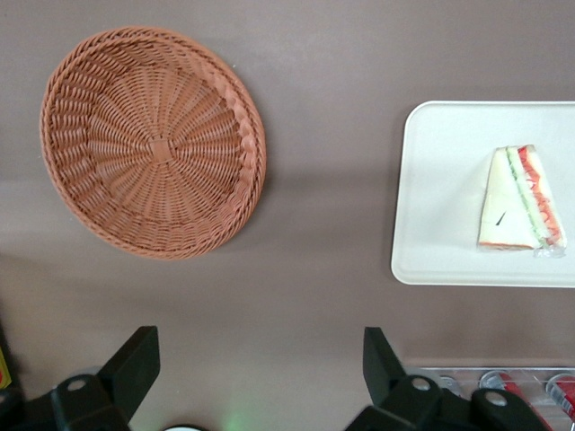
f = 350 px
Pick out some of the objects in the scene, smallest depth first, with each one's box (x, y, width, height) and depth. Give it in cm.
wrapped sandwich: [478, 145, 88, 112], 43.0 cm
white tray: [392, 101, 183, 186], 47.3 cm
round wicker basket: [40, 27, 226, 232], 48.2 cm

